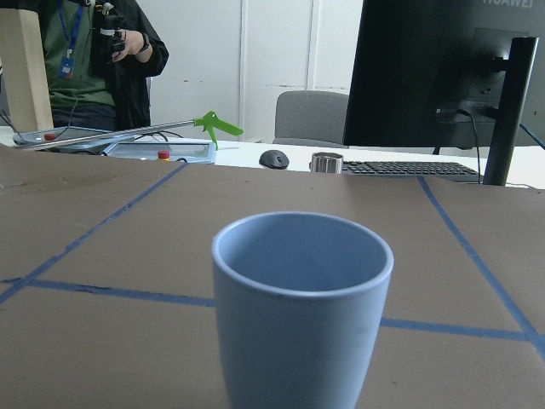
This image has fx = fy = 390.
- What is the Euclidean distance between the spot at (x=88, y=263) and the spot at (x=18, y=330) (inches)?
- 4 inches
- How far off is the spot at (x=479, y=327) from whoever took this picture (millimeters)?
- 295 millimeters
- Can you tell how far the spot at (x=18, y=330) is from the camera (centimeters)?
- 27 centimeters
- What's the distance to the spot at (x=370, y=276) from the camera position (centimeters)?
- 19 centimeters
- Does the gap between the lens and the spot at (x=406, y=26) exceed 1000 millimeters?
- no
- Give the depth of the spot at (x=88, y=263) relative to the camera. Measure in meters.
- 0.36 meters
